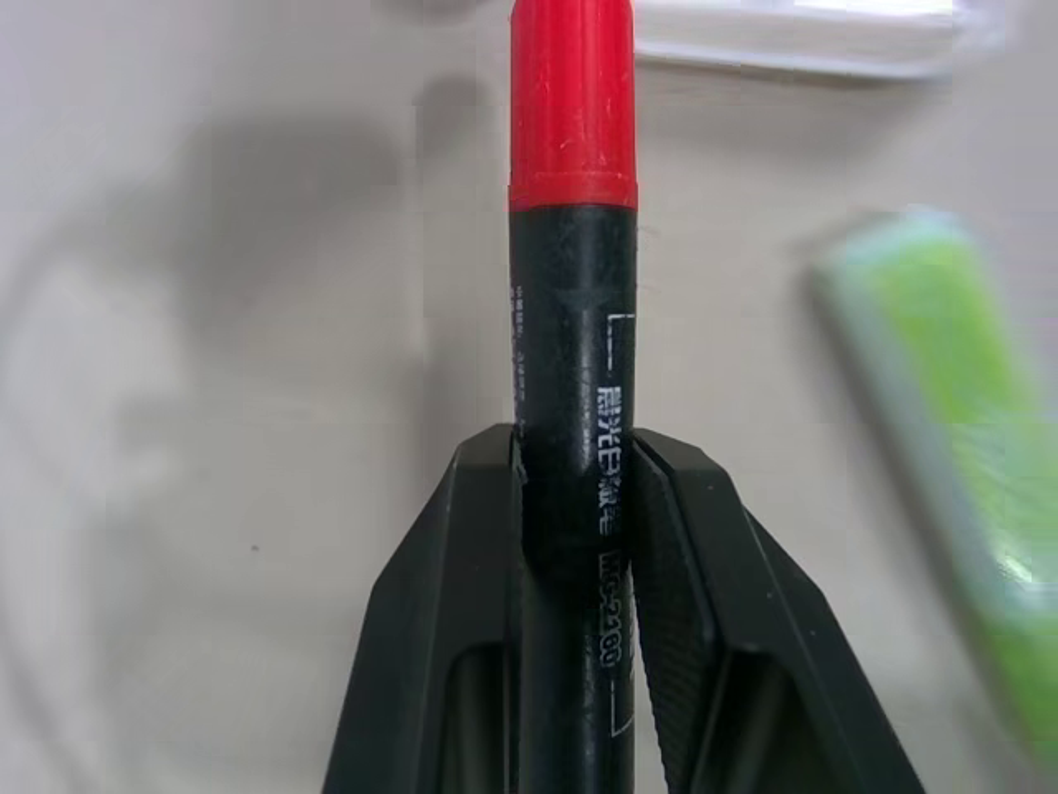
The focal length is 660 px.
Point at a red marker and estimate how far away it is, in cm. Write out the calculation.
Location: (571, 45)
Edge pixels: (516, 397), (632, 397)
Size in the image = 632 - 516 = 116 px
Actual size ~ 1.6 cm
Distance = focal length * actual size / size in the image = 660 * 1.6 / 116 = 9.1 cm
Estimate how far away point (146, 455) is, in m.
0.179
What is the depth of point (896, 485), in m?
0.143
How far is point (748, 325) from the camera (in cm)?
15.0
